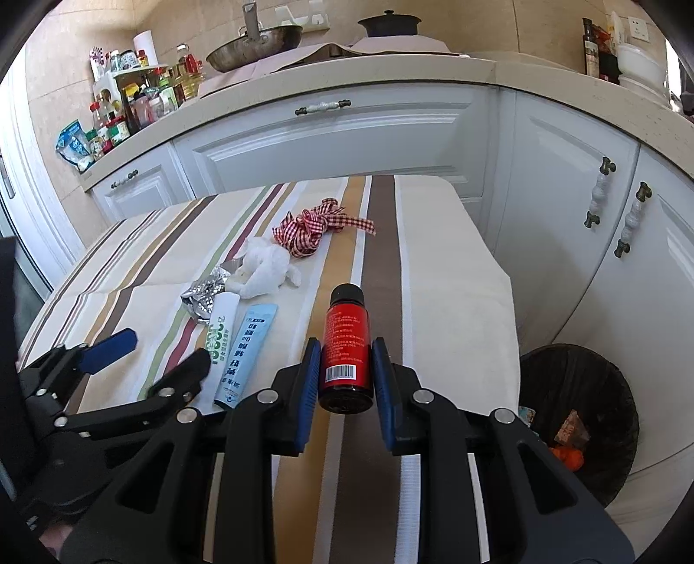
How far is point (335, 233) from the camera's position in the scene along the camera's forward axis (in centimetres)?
25.2

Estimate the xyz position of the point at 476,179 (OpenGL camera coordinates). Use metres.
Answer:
(0.344, 0.266, -0.613)

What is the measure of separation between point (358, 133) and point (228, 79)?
1.355 ft

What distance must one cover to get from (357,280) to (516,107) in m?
0.562

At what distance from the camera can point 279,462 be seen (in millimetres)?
112

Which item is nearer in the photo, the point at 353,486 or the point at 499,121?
the point at 353,486

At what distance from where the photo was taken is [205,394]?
13.2 cm

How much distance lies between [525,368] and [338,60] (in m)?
0.631

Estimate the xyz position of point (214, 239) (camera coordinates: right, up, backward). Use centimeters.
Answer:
(-15.6, 4.8, -28.7)

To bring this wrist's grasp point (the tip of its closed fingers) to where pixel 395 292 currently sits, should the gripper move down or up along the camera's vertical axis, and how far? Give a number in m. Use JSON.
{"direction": "up", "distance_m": 0.028}

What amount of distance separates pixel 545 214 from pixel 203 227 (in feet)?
1.995

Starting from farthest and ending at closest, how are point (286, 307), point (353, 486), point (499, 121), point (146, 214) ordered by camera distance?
point (499, 121) > point (146, 214) > point (286, 307) > point (353, 486)

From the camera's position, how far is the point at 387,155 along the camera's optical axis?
57.4 cm

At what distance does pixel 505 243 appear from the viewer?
0.623 m

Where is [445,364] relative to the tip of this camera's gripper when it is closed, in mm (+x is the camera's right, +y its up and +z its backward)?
(55, -12, -12)

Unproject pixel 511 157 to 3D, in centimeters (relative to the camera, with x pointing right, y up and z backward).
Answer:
(38.9, 28.9, -49.6)

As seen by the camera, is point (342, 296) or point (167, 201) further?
point (167, 201)

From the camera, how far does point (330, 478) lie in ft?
0.341

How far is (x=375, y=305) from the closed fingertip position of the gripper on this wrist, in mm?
58

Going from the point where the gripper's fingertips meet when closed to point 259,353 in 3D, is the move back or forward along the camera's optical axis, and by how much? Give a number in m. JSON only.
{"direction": "forward", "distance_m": 0.035}

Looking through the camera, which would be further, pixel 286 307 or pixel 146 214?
pixel 146 214

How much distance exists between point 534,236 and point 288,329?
560mm

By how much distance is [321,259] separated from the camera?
0.226 metres

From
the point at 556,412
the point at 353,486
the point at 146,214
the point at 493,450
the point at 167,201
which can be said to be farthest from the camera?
the point at 167,201

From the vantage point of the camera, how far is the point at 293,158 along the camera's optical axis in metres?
0.569

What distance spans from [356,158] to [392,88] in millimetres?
189

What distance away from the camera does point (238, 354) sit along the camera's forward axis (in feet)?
0.493
